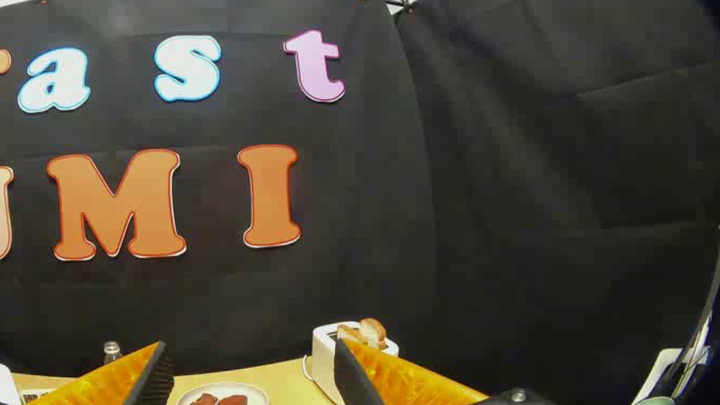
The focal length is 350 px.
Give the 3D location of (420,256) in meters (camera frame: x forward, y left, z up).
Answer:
(1.066, -0.200, -0.189)

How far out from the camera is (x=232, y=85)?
82.0 cm

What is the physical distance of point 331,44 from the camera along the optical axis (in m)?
1.003

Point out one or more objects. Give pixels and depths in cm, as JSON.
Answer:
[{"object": "white toaster", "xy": [325, 361], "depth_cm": 61.9}]

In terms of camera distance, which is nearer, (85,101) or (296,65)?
(85,101)

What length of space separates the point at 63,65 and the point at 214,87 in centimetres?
44.6

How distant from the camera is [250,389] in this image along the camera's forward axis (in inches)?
23.73

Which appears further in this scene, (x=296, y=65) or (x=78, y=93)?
(x=296, y=65)

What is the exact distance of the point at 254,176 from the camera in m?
0.827

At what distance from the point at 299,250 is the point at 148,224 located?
0.393m

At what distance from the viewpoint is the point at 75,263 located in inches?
23.36

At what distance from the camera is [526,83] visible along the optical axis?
0.838 m

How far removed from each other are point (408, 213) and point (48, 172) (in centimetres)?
101.9

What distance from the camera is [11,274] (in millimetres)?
496

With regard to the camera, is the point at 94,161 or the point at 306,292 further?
the point at 306,292

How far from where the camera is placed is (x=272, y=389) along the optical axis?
0.635 meters

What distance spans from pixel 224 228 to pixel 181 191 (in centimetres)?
14.9

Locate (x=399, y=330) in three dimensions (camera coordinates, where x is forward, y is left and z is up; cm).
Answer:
(102.0, -15.1, -45.4)
